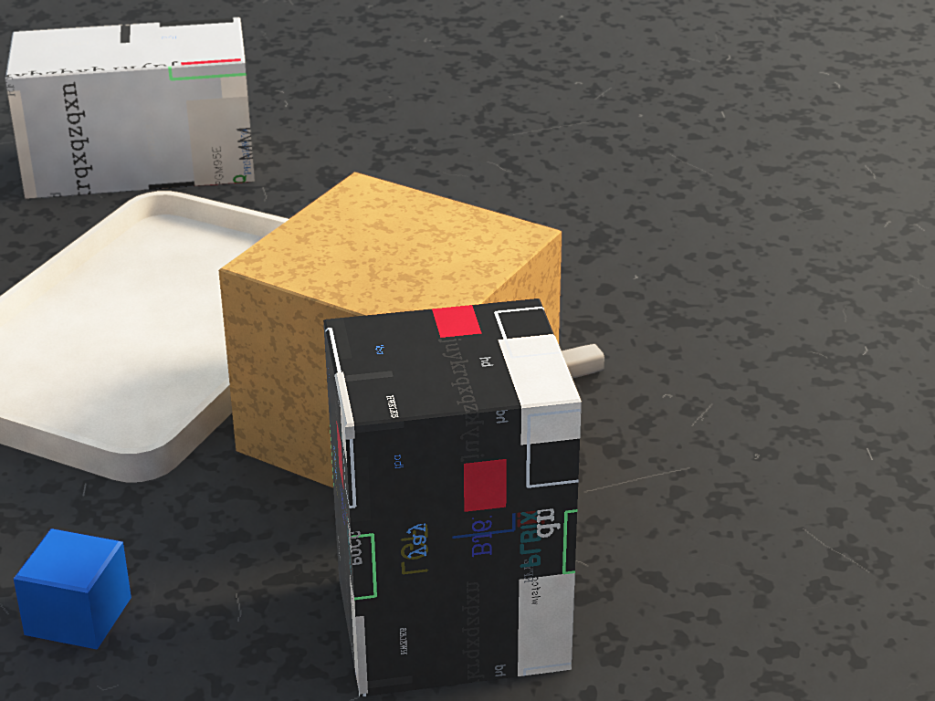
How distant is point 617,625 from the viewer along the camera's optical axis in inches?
25.71

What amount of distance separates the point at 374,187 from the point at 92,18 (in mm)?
464

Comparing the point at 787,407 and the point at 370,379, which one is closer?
the point at 370,379

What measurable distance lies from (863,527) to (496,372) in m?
0.20

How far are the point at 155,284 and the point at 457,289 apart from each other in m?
0.23

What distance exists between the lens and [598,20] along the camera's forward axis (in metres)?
1.13

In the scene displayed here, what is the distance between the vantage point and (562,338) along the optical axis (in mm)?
818

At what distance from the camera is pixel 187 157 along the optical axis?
934 millimetres

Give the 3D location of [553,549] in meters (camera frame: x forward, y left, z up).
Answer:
(0.599, -0.030, -0.068)

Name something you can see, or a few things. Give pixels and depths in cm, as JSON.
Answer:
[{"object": "box", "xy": [454, 493], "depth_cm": 57.9}, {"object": "tray", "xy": [125, 339], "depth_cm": 81.3}]

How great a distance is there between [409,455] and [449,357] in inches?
1.59

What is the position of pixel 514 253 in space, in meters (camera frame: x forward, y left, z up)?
(0.703, -0.019, 0.039)

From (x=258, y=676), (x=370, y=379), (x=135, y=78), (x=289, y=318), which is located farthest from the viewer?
(x=135, y=78)

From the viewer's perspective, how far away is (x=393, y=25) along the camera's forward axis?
1128 millimetres

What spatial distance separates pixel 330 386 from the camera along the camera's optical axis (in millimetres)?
605

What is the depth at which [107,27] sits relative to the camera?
94.7cm

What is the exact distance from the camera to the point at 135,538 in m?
0.70

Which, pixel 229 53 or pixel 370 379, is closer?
pixel 370 379
